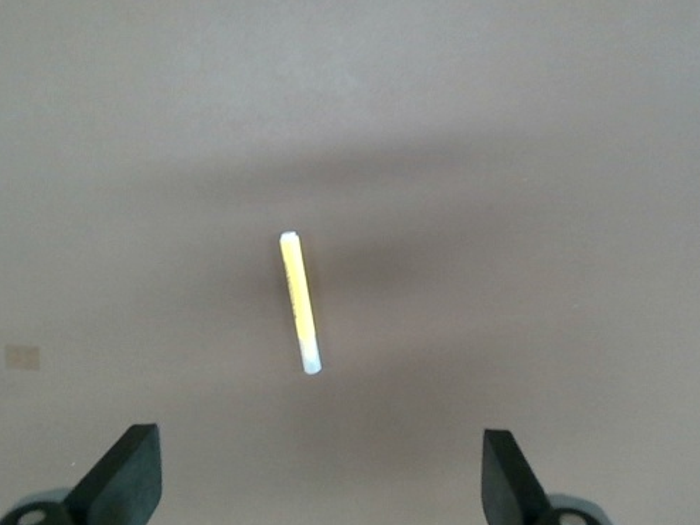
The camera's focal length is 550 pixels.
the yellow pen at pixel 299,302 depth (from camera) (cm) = 49.5
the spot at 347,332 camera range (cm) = 51.3
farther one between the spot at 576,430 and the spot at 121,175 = spot at 576,430
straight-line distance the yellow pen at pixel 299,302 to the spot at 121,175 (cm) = 18.8
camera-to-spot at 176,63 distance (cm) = 44.3
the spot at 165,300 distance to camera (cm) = 49.7
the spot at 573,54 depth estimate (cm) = 45.4
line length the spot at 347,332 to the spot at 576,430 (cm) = 25.5
